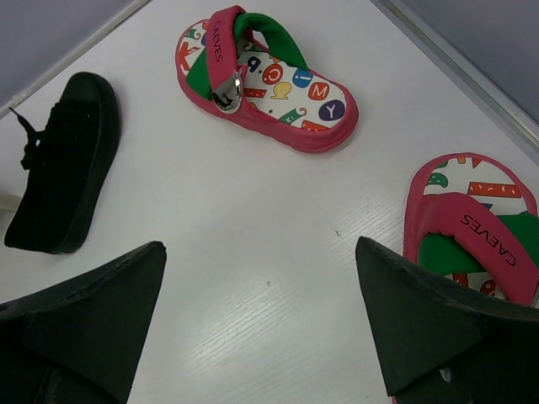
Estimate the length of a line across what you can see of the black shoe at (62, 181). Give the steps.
Real size ≈ 23.9 cm
Opposite edges: (55, 252), (73, 76)
Size in pixels = √((73 − 55)² + (252 − 76)²) = 177 px
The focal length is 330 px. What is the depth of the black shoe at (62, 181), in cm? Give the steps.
Distance from the camera = focal length × real size / size in pixels = 330 × 23.9 / 177 = 44.6 cm
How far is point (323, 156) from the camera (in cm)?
37.4
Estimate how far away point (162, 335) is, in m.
0.375
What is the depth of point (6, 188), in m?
0.496
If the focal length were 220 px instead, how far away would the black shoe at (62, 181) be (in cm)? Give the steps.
Distance from the camera = focal length × real size / size in pixels = 220 × 23.9 / 177 = 29.7 cm
